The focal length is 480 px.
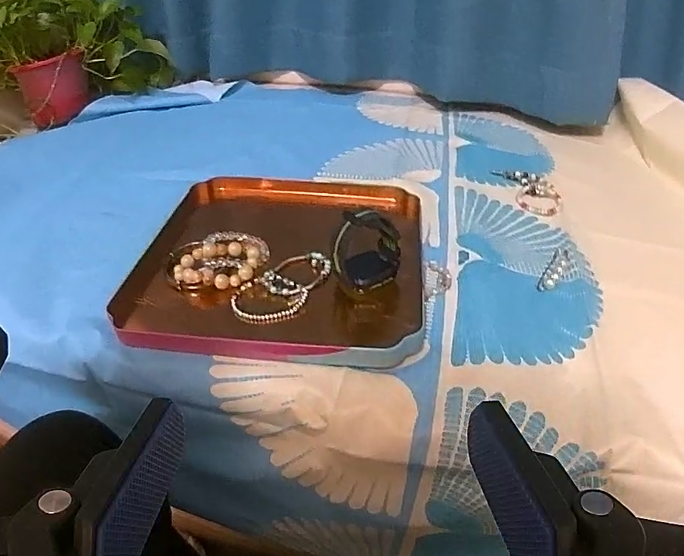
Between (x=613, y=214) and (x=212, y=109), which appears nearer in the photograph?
(x=613, y=214)

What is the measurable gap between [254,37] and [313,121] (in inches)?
10.14

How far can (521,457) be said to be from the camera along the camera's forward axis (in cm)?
8.9

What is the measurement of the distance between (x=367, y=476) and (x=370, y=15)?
2.436 feet

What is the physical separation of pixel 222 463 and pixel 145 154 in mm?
468

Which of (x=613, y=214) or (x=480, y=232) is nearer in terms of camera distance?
(x=480, y=232)

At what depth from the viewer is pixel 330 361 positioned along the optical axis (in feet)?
1.076

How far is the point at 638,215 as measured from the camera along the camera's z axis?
1.749 ft

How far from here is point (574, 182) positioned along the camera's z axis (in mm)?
591

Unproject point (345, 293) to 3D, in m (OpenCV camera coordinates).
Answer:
(0.003, 0.013, 0.399)

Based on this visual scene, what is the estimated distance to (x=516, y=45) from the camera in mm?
683

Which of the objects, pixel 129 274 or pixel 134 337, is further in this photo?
pixel 129 274

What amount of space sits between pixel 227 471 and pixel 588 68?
748 millimetres

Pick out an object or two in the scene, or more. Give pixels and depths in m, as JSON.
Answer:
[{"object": "copper tray", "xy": [153, 282], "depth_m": 0.412}, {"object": "dark watch", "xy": [369, 259], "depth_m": 0.405}, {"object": "cloth", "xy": [670, 313], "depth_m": 0.385}, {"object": "hair clip", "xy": [554, 274], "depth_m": 0.426}, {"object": "potted plant", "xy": [52, 69], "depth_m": 0.646}]

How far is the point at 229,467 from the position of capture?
0.358m

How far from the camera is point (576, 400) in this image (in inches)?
12.19

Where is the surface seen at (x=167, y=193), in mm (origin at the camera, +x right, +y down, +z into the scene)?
(-207, -101, 535)

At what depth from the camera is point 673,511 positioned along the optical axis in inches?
10.23
